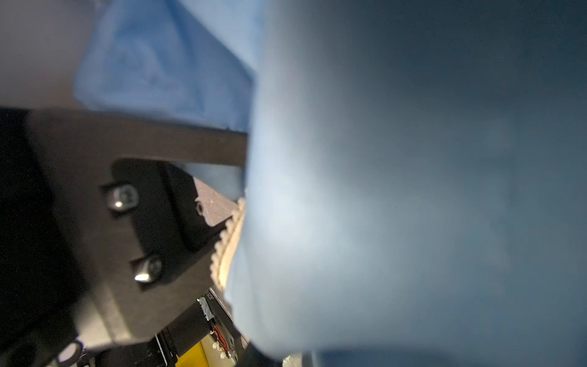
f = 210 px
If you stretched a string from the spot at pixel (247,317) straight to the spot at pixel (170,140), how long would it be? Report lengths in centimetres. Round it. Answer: 5 centimeters
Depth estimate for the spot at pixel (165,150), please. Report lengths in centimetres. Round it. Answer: 6 centimeters
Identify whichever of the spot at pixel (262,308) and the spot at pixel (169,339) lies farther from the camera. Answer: The spot at pixel (169,339)
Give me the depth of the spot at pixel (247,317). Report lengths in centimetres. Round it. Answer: 6 centimeters
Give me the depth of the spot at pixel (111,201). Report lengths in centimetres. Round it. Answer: 5 centimeters
